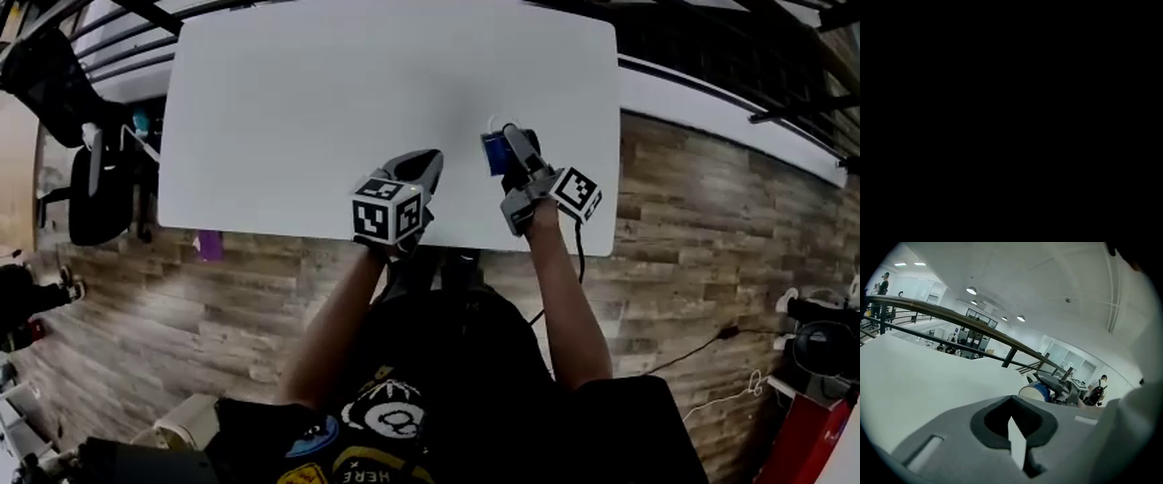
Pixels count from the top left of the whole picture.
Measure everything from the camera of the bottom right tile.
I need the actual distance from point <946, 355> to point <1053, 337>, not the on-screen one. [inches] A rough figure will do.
164 in.

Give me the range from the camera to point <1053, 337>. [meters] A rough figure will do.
3.34 m.

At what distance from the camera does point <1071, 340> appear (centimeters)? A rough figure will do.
270 cm.

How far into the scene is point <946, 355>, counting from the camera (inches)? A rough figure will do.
14 in.

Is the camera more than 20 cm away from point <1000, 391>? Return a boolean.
True

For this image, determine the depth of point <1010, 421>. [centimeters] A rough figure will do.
24 cm.

